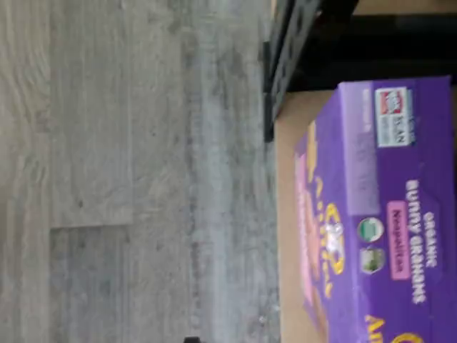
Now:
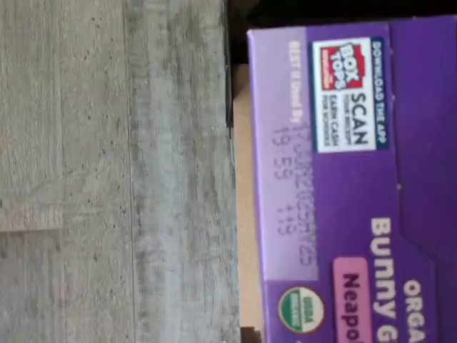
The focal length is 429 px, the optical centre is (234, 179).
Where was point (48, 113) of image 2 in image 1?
[121, 131]
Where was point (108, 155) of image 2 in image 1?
[168, 165]
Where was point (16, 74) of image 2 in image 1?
[95, 100]
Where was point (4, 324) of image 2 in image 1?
[82, 301]
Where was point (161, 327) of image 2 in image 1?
[210, 305]
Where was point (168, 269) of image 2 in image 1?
[216, 257]
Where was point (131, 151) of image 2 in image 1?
[186, 162]
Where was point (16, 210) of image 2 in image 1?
[94, 208]
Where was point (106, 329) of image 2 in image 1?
[165, 306]
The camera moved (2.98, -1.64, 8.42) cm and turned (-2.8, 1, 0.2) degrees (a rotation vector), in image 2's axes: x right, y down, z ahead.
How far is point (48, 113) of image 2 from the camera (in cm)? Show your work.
Same point in image 1: (121, 131)
Lens distortion: small
Corrected for the turn = (121, 131) rotated by (2.8, -1, -0.2) degrees = (112, 110)
Parallax in x = 112 - 48 = 64 px
Pixels from centre = 112 - 234 = -122 px
Depth = (focal length * move right - pixels from centre * move ahead) / parallax = (429 * 2.98 - (-122) * 8.42) / 64 = (1278.42 - (-1027.24)) / 64 = 2305.66 / 64 = 36.0 cm
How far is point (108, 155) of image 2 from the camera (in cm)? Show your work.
Same point in image 1: (168, 165)
Lens distortion: small
Corrected for the turn = (168, 165) rotated by (2.8, -1, -0.2) degrees = (160, 144)
Parallax in x = 160 - 108 = 52 px
Pixels from centre = 160 - 234 = -74 px
Depth = (focal length * move right - pixels from centre * move ahead) / parallax = (429 * 2.98 - (-74) * 8.42) / 52 = (1278.42 - (-623.08)) / 52 = 1901.5 / 52 = 36.6 cm
